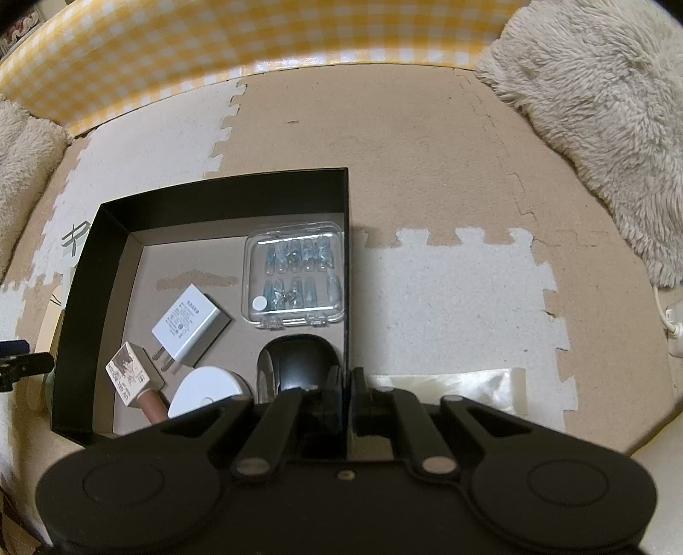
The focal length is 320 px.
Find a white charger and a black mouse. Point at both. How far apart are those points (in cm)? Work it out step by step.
White charger: at (193, 322), depth ≈ 19.3 cm
Black mouse: at (293, 361), depth ≈ 17.5 cm
Gap in the image plane ≈ 7.4 cm
Depth gap = 19.3 - 17.5 = 1.8 cm
Total distance = √(gap in the image plane² + depth gap²) = √(7.4² + 1.8²) = 7.6 cm
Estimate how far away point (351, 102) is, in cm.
30.5
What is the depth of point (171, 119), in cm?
32.6
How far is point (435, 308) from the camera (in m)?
0.215
